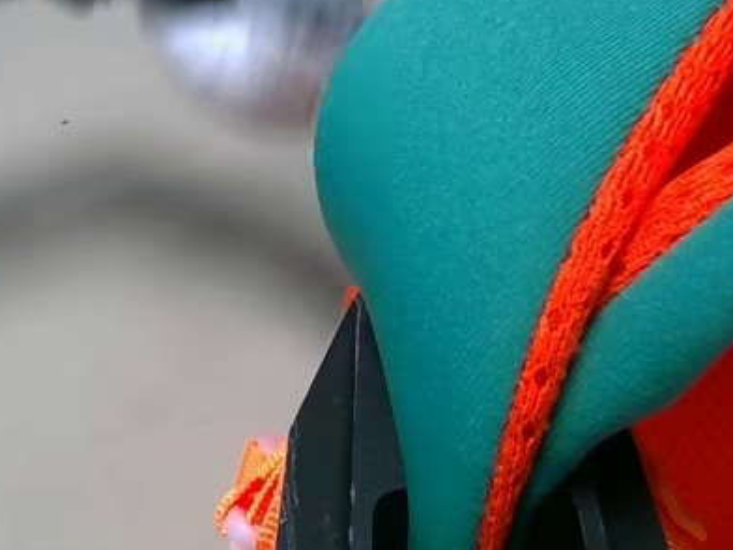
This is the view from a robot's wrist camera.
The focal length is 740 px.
As the crow flies, pixel [204, 477] to the teal shoulder strap at [451, 180] is 258 millimetres.
The camera sees the teal shoulder strap at [451, 180] at a depth of 72 millimetres.
The camera is separated from pixel [421, 354] by 74 millimetres.
Relative to the camera, pixel [365, 214] sits at a depth of 80 millimetres.
The depth of pixel [388, 139] is 77 millimetres.
